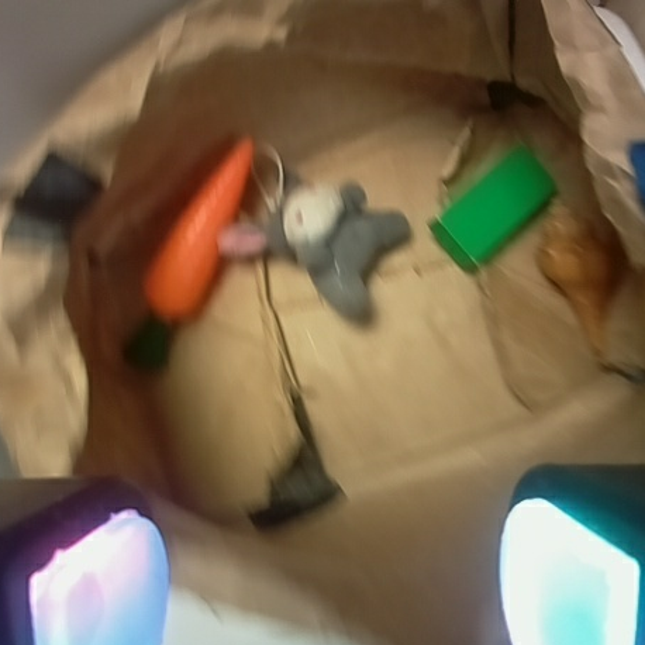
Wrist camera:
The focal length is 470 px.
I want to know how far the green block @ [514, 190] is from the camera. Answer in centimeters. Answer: 22.2 centimeters
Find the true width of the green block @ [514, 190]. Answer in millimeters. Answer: 29 millimeters
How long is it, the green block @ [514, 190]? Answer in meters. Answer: 0.063 meters
